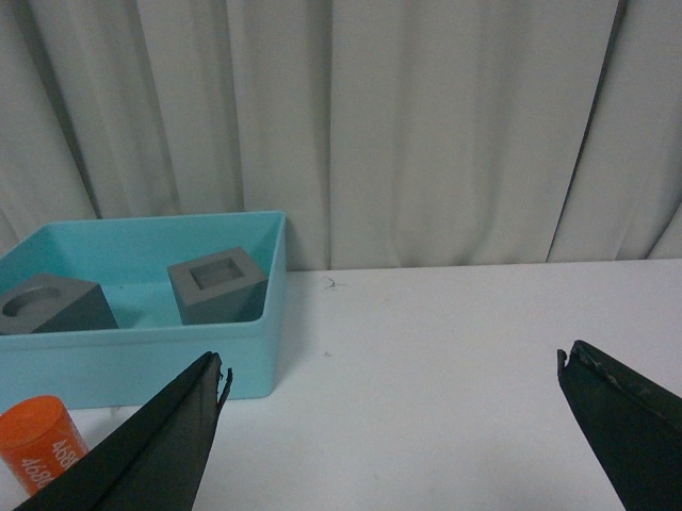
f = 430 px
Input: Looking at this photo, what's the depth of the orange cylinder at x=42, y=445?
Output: 11.9in.
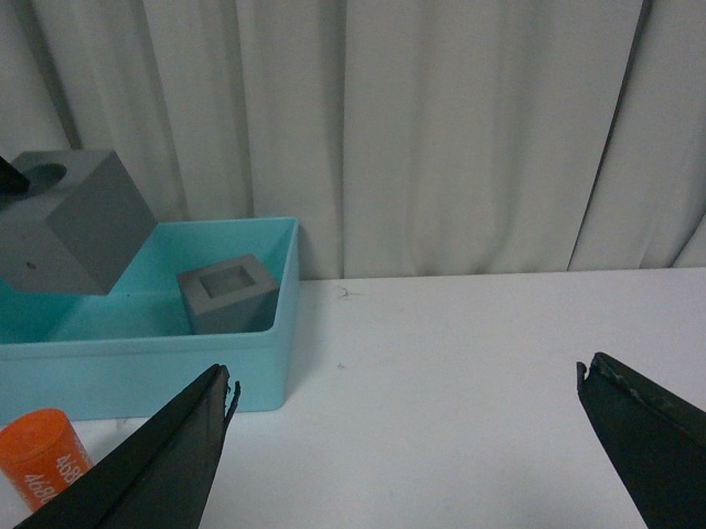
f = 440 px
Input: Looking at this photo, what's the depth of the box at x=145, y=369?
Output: 15.1in.
